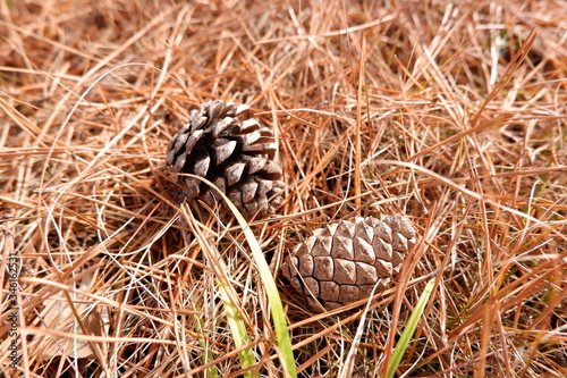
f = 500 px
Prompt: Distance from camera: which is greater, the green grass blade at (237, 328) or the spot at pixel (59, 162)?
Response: spot at pixel (59, 162)

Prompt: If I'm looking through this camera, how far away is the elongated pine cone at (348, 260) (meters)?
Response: 0.188

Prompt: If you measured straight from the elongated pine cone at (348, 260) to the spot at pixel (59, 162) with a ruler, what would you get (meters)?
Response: 0.148

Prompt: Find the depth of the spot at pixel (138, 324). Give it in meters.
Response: 0.192

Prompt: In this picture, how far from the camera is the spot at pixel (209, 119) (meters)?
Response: 0.209

